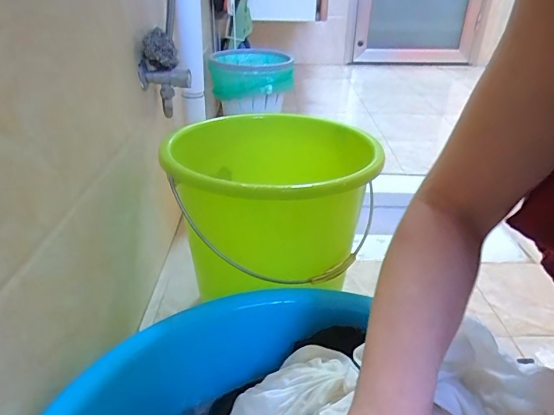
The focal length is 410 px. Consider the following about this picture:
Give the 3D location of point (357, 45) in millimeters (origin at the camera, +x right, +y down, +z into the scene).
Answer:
(480, -973, 2478)

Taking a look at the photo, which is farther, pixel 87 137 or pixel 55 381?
pixel 87 137

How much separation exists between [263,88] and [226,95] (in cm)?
11.8

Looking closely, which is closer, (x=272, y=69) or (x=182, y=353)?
(x=182, y=353)

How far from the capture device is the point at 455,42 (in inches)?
94.13

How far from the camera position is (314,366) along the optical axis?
42.6 cm

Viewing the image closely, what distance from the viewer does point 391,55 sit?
244.6 centimetres

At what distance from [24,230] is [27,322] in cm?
8.4

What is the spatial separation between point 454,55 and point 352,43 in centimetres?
58.3

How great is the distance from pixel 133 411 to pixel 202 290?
1.111ft

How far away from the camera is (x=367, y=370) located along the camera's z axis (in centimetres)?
29.6

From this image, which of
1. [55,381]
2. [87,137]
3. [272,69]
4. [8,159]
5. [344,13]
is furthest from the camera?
[344,13]

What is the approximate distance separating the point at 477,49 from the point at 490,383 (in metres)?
2.385

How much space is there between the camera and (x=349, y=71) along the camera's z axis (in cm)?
251.4

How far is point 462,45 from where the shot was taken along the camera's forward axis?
235.0 cm

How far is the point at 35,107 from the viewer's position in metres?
0.377

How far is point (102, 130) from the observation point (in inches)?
21.38

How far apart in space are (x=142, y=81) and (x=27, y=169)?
1.206 ft

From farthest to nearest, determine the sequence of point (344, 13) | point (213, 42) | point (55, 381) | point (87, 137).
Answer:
1. point (344, 13)
2. point (213, 42)
3. point (87, 137)
4. point (55, 381)

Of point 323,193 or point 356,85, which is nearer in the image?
point 323,193

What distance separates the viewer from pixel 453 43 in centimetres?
239.7

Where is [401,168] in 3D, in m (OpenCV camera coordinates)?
(0.384, -0.121, 1.275)

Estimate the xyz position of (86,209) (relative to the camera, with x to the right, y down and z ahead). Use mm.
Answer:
(-231, 2, 502)
